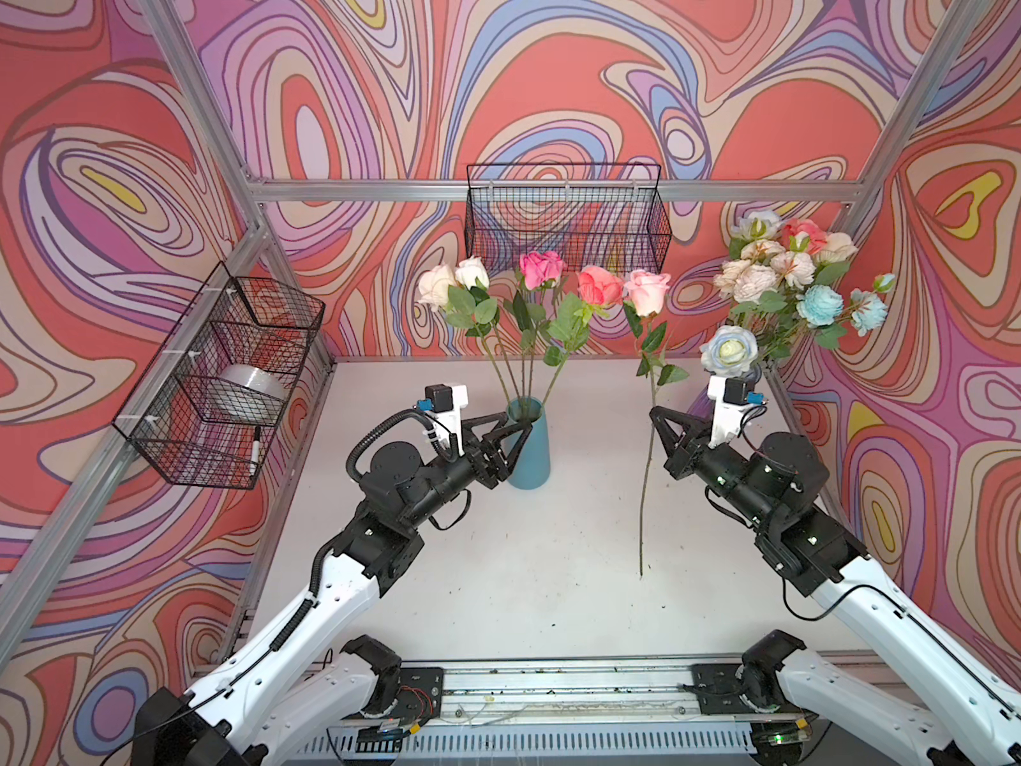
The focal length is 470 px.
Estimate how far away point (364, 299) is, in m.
1.13
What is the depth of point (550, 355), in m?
0.76
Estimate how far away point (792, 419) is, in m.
1.18
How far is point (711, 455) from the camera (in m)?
0.60
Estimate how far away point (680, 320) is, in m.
1.19
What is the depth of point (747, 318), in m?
0.87
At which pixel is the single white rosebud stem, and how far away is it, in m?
(476, 306), 0.761 m
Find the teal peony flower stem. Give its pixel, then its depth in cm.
(821, 306), 79.6 cm
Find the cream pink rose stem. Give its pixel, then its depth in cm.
(828, 257), 83.3 cm
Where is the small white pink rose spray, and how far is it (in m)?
(459, 290), 0.752 m
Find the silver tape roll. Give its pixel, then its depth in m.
(263, 395), 0.716 m
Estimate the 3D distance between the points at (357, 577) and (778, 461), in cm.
47.1
